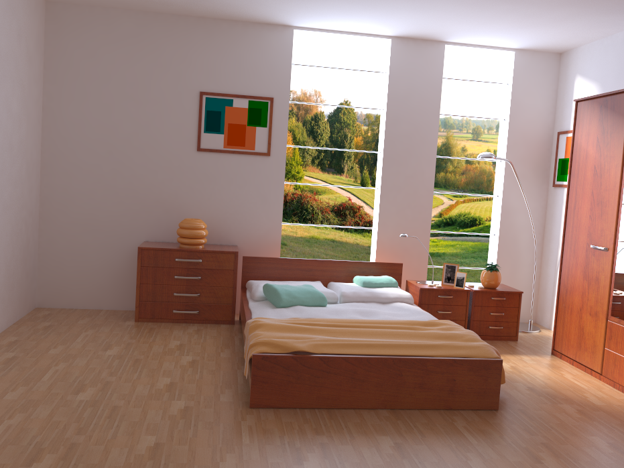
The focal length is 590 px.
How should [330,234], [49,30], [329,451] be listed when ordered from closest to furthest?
[329,451]
[49,30]
[330,234]

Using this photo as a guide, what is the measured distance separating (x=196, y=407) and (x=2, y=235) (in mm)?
2126

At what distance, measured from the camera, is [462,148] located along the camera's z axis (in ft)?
24.5

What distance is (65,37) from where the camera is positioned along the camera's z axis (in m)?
4.96

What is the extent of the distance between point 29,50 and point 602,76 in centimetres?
465

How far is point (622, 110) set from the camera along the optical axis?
4.01 metres

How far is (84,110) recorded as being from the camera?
16.5 ft

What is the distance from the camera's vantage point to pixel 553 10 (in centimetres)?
433

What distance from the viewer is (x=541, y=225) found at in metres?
5.76

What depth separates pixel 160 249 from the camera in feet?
15.9

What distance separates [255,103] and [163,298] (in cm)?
187

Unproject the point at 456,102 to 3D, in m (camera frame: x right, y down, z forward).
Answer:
(1.80, -1.65, 7.44)

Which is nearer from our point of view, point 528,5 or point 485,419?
point 485,419

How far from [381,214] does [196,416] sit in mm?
2959

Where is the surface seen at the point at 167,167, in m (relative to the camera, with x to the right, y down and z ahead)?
(-1.26, -0.58, 5.18)

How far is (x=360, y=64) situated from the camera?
7.43 metres

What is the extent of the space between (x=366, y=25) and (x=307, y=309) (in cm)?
250

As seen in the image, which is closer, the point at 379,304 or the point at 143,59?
the point at 379,304

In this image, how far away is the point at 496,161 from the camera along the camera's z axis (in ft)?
18.8

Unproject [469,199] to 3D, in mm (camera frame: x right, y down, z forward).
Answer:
(1987, -436, 7515)

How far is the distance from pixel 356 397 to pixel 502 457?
0.82m

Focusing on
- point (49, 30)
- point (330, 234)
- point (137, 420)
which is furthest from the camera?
point (330, 234)

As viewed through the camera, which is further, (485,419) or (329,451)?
(485,419)
